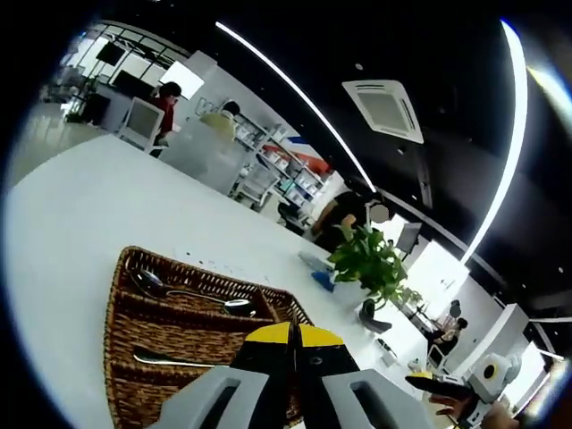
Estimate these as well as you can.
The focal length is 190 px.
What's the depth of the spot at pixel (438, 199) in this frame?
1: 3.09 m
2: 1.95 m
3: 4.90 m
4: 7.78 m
1
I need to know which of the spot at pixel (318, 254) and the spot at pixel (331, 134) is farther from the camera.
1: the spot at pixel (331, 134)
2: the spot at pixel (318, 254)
1
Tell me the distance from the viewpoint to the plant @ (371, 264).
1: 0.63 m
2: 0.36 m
1
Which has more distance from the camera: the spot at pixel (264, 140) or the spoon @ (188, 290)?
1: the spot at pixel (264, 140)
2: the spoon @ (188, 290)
1
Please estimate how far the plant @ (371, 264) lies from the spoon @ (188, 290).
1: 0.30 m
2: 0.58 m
2
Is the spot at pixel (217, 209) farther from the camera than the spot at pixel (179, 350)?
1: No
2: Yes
2
